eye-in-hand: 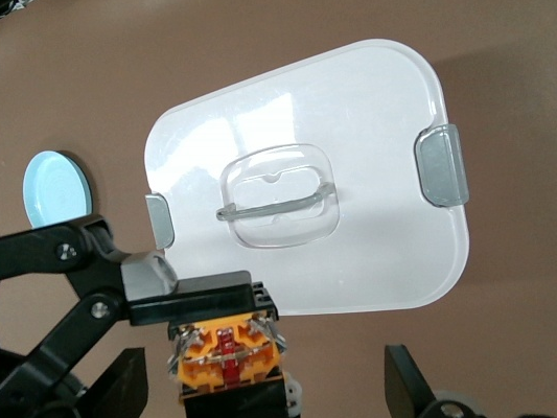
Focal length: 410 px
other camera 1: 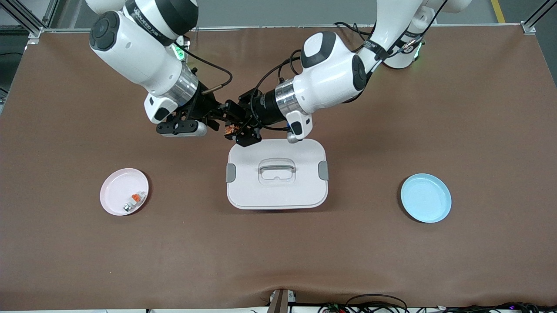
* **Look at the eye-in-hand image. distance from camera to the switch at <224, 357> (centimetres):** 16
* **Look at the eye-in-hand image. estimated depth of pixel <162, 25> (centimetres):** 62
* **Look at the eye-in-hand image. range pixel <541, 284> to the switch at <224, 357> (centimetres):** 41
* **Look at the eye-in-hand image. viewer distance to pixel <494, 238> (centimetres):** 45
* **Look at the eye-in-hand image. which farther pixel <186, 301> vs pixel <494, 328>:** pixel <494, 328>
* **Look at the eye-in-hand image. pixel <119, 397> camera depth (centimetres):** 13
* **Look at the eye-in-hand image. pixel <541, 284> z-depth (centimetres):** 43
